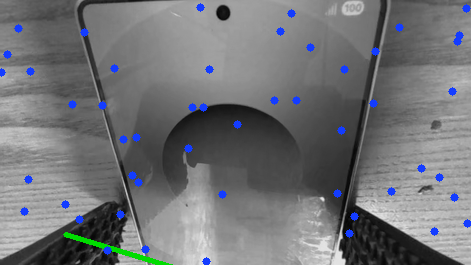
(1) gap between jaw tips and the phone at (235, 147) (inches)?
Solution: That's about 1.2 in.
